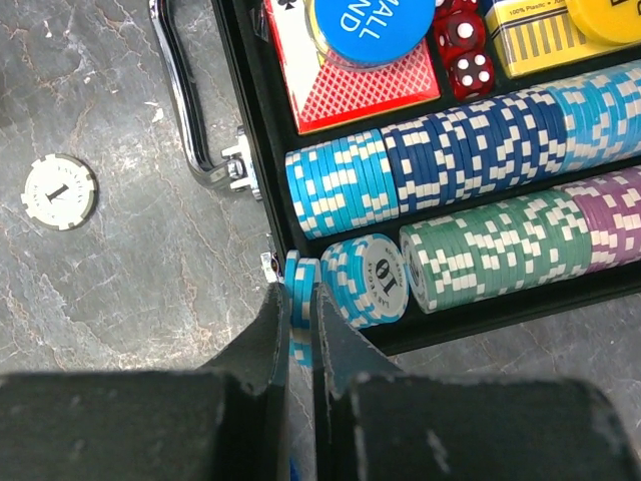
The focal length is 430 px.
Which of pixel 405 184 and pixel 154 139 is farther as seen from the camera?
pixel 154 139

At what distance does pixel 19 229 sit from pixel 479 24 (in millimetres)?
249

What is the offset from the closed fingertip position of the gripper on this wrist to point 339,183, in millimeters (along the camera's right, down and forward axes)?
(13, -40, 25)

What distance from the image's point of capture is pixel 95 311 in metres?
0.224

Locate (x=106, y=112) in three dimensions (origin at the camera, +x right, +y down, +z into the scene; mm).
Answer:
(-112, -67, 222)

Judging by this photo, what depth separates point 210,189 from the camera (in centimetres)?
22.1

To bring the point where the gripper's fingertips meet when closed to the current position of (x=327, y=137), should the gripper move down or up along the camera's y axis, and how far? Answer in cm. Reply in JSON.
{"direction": "up", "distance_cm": 6.4}

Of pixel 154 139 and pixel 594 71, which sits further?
pixel 154 139

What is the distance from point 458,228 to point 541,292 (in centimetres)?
4.9

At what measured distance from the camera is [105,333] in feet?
0.737

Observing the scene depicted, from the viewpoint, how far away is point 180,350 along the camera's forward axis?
0.736 ft

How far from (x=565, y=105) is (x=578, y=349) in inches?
4.88

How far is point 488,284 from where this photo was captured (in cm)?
17.6

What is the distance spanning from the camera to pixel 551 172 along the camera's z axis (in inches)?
7.22

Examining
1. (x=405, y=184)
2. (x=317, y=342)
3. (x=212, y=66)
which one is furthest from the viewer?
(x=212, y=66)

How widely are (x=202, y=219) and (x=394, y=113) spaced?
108mm

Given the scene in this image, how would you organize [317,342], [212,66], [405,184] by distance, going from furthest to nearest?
[212,66] → [405,184] → [317,342]

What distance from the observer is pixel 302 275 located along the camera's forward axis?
0.146 meters

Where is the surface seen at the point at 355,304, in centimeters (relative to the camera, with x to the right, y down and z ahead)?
(1.4, 2.7, 18.2)

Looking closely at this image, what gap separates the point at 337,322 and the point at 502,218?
0.349 ft

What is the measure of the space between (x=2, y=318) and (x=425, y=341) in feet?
0.719

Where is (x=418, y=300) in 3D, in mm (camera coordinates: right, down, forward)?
(43, 26, 193)

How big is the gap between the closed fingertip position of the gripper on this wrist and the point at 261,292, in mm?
78

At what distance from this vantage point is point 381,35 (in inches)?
7.06

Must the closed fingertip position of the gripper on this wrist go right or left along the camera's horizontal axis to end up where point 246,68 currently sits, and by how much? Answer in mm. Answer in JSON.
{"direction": "left", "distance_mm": 26}

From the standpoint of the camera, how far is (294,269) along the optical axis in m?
0.148
